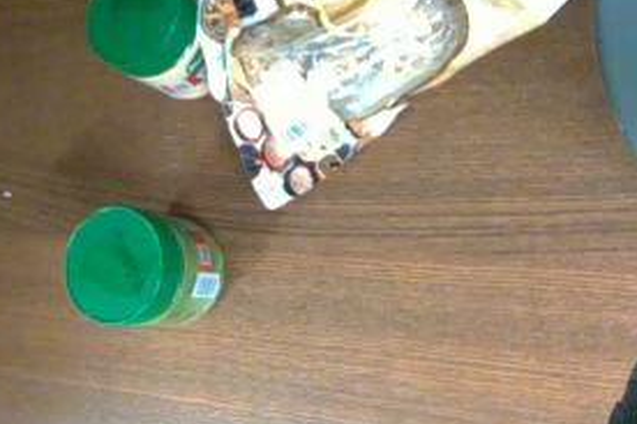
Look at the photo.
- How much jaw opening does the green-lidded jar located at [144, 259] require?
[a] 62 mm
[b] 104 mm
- a
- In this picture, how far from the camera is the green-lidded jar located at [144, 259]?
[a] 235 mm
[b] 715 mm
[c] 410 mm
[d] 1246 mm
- c
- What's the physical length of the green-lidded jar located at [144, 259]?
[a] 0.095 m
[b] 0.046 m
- a
